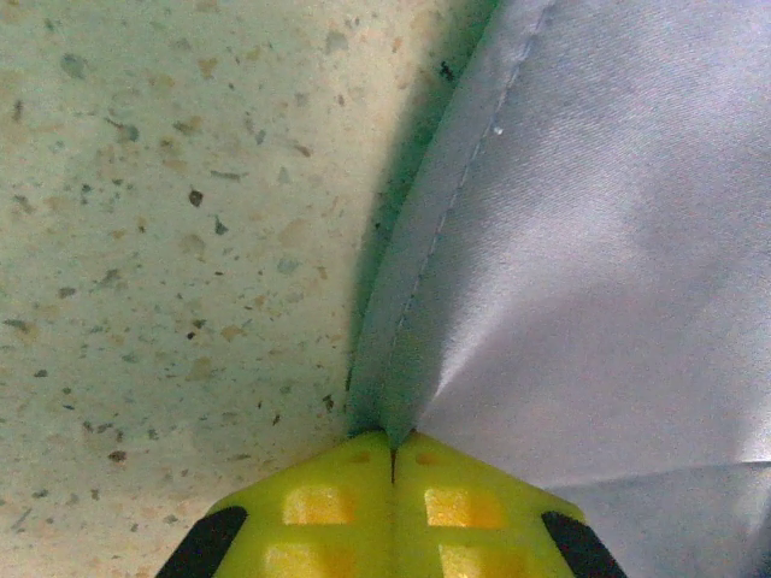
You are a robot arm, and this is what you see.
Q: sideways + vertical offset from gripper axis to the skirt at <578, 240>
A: In the plane normal to the approach direction, the tool must move to align with the skirt at <578, 240> by 3.3 cm right and 4.2 cm up.
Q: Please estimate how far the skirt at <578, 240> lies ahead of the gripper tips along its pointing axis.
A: Only counting the approach direction, the skirt at <578, 240> is forward of the fingertip plane by 1.2 cm.
